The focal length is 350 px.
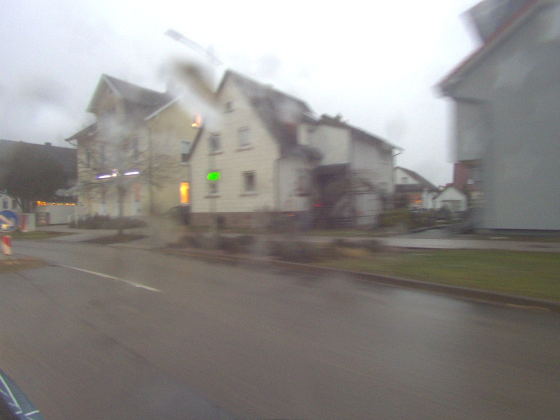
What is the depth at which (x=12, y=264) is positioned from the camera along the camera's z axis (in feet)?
36.5

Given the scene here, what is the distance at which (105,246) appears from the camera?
1749 centimetres

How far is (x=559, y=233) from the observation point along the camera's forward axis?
1220 cm

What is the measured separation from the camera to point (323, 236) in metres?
16.9

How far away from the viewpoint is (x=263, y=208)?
21153 millimetres

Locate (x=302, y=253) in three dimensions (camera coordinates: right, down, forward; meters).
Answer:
(0.64, 1.22, 10.06)

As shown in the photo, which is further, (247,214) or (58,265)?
(247,214)

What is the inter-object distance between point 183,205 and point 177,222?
410 cm

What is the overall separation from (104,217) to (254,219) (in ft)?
66.8

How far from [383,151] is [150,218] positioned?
20.7m

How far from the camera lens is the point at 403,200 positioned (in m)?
20.6

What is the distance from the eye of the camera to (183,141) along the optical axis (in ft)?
101

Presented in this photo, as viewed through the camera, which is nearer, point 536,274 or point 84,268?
point 536,274

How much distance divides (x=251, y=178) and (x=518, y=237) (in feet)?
46.7

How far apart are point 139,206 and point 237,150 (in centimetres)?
1194

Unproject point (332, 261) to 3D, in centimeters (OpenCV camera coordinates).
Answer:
(144, 135, 952)

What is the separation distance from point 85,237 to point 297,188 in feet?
49.5

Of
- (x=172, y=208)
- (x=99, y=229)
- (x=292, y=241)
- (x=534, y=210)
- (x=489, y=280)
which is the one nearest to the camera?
(x=489, y=280)

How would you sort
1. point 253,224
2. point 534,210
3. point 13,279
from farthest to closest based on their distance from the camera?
point 253,224, point 534,210, point 13,279

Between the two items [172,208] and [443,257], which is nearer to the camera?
[443,257]

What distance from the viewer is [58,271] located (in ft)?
32.2

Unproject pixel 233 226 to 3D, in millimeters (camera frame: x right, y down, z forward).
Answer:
(-2987, 1053, 22664)

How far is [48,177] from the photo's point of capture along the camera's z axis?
40196 mm
